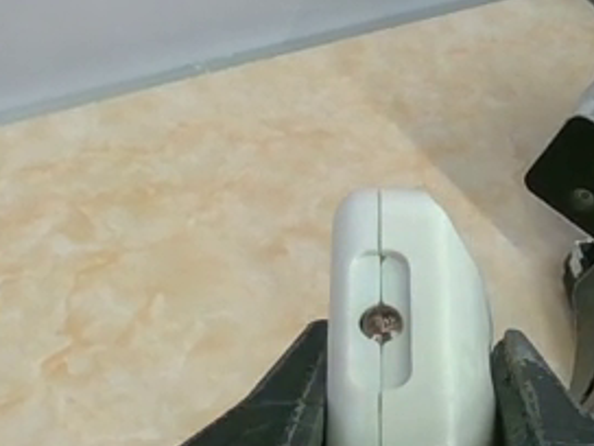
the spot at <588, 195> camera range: 0.299 meters
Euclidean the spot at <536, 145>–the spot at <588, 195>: 0.416 meters
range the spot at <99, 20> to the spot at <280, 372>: 0.546 meters
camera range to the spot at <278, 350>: 0.534 meters
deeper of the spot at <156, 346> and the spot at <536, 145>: the spot at <536, 145>
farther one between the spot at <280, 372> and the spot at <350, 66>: the spot at <350, 66>
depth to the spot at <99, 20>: 0.632 meters
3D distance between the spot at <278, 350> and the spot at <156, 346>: 0.067 meters
